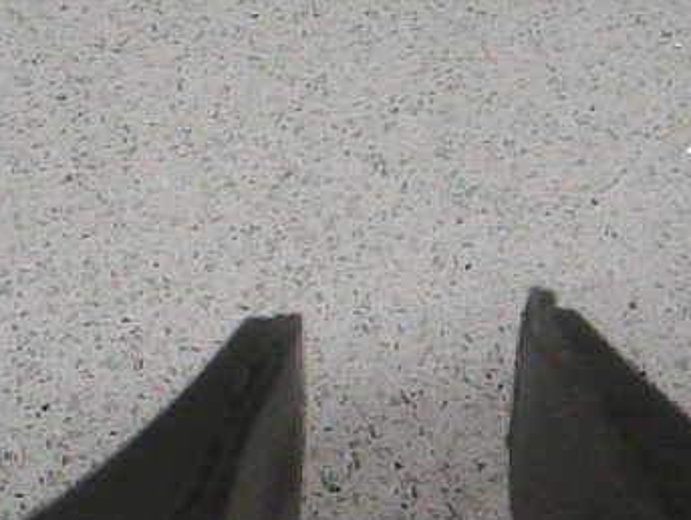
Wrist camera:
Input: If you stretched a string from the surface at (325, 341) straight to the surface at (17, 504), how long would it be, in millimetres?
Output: 90 millimetres.
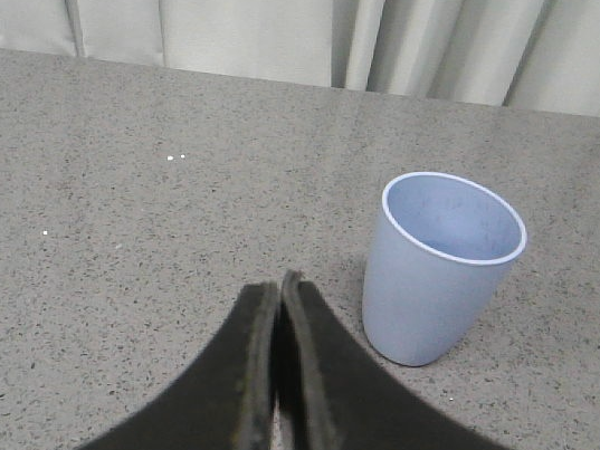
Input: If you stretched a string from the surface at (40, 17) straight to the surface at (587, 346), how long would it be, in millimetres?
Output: 582 millimetres.
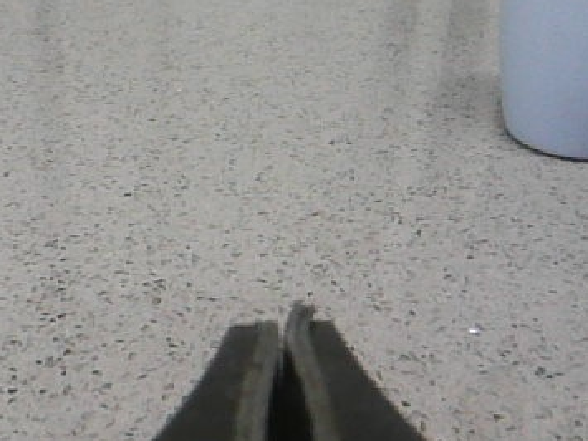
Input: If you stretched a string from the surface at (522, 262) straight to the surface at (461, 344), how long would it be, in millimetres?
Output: 48 millimetres.
